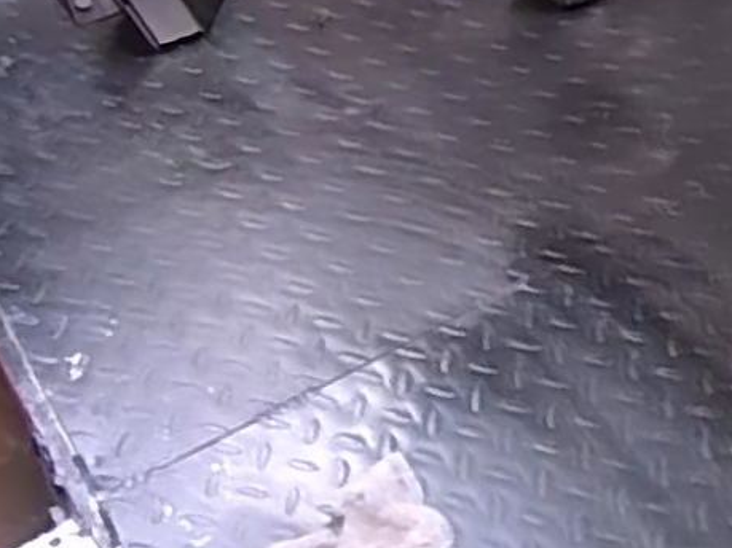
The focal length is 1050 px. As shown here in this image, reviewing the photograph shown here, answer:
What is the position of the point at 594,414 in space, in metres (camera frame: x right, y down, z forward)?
(0.184, 0.114, 0.876)

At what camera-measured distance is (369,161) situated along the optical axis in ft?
3.344

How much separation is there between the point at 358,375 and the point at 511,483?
0.148 m

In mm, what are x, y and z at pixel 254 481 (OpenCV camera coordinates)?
(-86, 159, 810)

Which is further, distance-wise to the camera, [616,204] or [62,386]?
[616,204]

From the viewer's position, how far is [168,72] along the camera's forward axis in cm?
105.7

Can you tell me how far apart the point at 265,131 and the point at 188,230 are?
14.4 cm

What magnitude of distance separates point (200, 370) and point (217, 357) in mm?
19

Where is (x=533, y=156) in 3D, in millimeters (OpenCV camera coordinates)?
(166, -117, 1056)

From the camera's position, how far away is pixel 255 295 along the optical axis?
919 millimetres

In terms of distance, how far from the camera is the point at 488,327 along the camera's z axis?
0.915 metres

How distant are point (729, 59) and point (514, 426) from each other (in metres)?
0.530

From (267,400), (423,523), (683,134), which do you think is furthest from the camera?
(683,134)

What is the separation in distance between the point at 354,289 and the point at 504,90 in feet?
1.051

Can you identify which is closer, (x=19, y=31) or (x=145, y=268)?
(x=145, y=268)

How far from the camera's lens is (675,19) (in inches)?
46.71

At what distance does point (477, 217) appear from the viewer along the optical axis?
98.9 centimetres

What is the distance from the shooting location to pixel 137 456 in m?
0.807

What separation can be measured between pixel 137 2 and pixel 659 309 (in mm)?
619

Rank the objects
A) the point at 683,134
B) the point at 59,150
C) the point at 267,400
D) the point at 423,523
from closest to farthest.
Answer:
1. the point at 423,523
2. the point at 267,400
3. the point at 59,150
4. the point at 683,134

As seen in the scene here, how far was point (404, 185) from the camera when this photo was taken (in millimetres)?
1004

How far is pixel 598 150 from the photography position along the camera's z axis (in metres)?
1.069

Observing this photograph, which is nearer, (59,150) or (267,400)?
(267,400)
